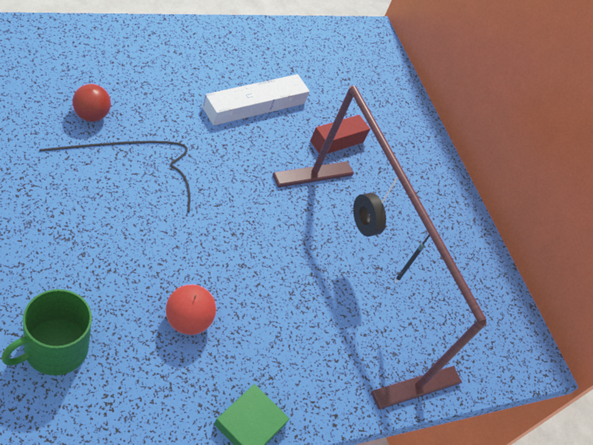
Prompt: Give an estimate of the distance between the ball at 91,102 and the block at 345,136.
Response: roughly 0.47 m

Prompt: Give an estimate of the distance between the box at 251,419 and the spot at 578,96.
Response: roughly 0.74 m

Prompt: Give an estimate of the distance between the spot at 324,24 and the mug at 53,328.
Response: roughly 0.94 m

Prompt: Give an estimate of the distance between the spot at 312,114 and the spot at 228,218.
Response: roughly 0.33 m

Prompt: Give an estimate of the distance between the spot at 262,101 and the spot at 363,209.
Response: roughly 0.34 m

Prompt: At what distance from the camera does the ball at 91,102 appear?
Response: roughly 1.30 m

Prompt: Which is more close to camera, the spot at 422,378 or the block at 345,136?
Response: the spot at 422,378

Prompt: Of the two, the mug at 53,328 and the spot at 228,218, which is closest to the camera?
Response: the mug at 53,328

